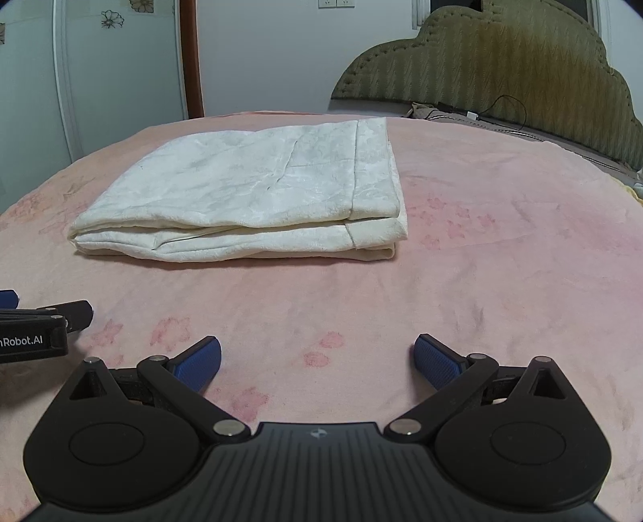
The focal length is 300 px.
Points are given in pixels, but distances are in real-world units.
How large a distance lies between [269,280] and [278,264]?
0.056ft

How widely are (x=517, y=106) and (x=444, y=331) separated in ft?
4.95

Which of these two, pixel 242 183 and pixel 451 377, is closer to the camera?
pixel 451 377

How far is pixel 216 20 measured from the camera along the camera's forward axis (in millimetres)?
1107

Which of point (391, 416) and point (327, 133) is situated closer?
point (391, 416)

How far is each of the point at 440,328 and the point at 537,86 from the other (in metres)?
1.58

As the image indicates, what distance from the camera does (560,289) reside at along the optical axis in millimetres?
180

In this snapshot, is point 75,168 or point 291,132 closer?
point 291,132

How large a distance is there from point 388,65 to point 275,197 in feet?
4.28

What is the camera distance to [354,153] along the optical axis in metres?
0.28

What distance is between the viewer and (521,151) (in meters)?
0.49

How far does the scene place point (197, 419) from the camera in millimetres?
59

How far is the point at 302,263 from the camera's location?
20.7 cm

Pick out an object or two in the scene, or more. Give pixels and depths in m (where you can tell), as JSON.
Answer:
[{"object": "black cable", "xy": [525, 115]}, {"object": "padded olive headboard", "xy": [502, 68], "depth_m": 0.969}]

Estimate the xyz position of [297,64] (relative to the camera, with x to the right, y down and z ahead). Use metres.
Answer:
(-0.104, -1.011, 1.225)

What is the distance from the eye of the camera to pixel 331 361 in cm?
14.7

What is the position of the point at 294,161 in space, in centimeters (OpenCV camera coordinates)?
(-2.4, -10.9, 28.9)

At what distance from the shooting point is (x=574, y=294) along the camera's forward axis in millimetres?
174
